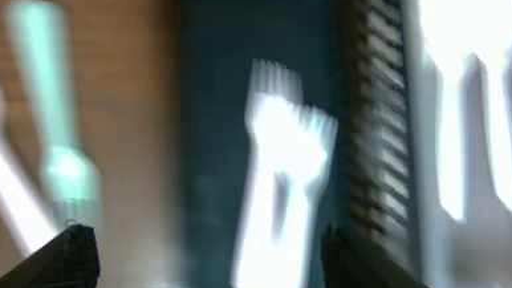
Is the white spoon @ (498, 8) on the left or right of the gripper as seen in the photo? right
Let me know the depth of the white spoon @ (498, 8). 32 cm
